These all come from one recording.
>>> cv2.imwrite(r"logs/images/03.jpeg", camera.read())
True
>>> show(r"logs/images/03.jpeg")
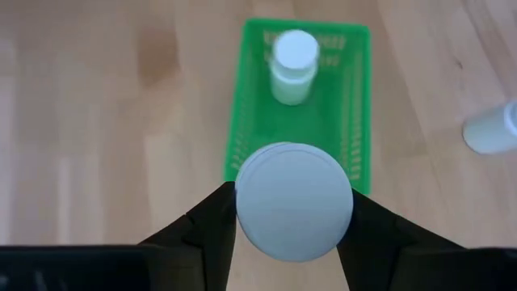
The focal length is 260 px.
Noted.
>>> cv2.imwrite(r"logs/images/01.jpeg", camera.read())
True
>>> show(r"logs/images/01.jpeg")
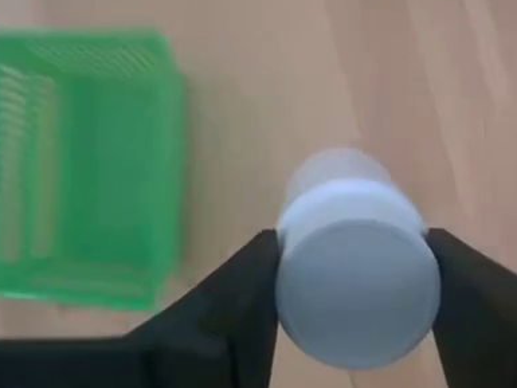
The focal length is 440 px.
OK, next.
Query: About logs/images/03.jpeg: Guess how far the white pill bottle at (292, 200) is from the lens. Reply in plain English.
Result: Its depth is about 79 mm.
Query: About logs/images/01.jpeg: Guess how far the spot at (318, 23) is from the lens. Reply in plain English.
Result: Somewhere near 273 mm.
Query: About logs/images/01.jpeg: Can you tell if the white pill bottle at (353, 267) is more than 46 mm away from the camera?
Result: yes
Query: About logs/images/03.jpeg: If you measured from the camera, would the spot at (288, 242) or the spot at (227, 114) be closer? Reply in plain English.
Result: The nearer one is the spot at (288, 242).
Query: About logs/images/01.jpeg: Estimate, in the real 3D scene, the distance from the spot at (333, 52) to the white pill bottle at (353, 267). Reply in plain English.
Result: roughly 215 mm
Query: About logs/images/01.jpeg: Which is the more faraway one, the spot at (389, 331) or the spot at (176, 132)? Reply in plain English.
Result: I'd go with the spot at (176, 132).
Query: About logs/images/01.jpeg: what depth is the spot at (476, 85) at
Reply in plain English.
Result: Maybe 250 mm.
